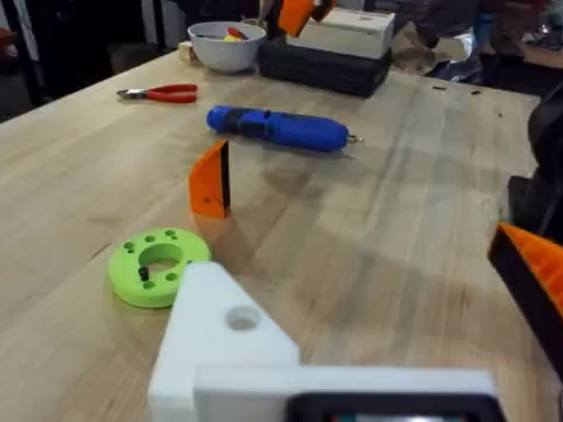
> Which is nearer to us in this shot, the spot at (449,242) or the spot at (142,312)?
spot at (142,312)
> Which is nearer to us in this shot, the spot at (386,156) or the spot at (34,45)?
spot at (386,156)
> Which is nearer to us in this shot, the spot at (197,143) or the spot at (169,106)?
spot at (197,143)
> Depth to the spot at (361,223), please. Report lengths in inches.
18.7
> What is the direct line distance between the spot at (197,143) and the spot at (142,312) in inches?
12.2
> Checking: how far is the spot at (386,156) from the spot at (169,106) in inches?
14.4
